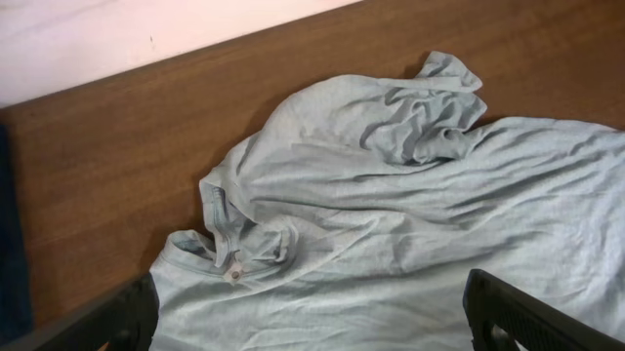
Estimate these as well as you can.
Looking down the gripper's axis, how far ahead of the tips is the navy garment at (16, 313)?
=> The navy garment at (16, 313) is 4.7 inches ahead.
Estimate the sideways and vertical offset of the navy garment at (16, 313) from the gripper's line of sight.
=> You'd go 10.0 inches to the left and 6.0 inches down.
